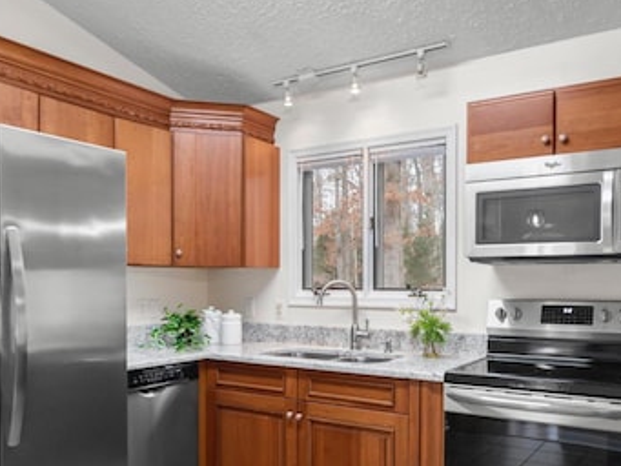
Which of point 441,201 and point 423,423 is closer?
point 423,423

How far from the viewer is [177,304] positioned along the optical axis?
3857 mm

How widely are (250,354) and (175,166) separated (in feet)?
3.97

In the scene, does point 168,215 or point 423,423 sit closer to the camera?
point 423,423

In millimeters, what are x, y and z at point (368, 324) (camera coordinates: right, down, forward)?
(347, 542, 3319)

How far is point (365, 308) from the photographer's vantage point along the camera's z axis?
3.37 meters

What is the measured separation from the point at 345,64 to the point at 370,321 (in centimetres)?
145

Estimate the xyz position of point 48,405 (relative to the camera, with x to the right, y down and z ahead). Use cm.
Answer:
(-89, 59, 202)

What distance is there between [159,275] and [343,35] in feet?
6.06

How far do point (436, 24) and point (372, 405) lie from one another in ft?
6.04

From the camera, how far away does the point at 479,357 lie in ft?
9.08

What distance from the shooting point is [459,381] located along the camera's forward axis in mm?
2233

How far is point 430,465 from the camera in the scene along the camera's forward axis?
2308 mm

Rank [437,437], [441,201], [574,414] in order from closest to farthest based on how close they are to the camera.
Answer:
[574,414], [437,437], [441,201]

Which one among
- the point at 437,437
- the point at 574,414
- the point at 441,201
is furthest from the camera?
the point at 441,201

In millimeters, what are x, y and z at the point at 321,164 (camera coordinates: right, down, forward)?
(81, -421, 3690)

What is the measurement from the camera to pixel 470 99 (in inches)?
121

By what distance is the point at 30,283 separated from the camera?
2001 mm

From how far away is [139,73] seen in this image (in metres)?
3.78

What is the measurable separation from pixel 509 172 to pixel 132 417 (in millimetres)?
2050

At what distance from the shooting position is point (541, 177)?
240cm

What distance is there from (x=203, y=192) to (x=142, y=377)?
120 cm

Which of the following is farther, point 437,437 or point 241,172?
point 241,172
